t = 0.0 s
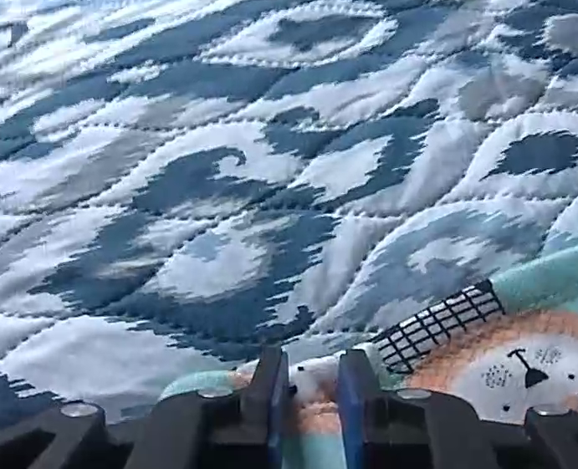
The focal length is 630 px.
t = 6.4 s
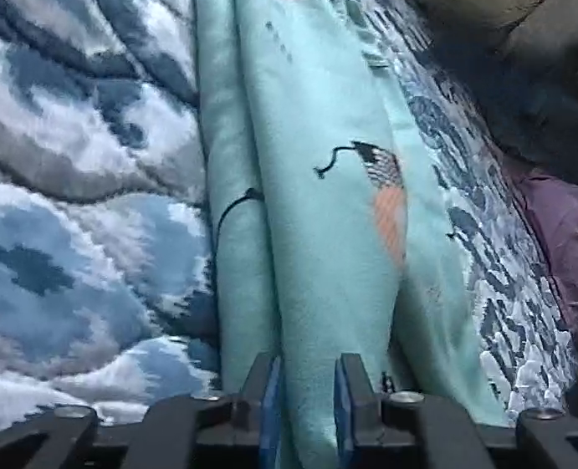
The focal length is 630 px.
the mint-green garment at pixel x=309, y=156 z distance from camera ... 22.7 cm.
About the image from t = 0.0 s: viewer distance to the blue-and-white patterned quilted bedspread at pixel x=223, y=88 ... 25.2 cm.
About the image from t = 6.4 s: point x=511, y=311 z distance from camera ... 53.9 cm.
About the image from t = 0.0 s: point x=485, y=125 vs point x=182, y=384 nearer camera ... Point x=182, y=384.
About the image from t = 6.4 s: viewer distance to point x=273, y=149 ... 21.4 cm.
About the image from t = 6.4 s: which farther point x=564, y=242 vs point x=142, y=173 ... Point x=564, y=242.
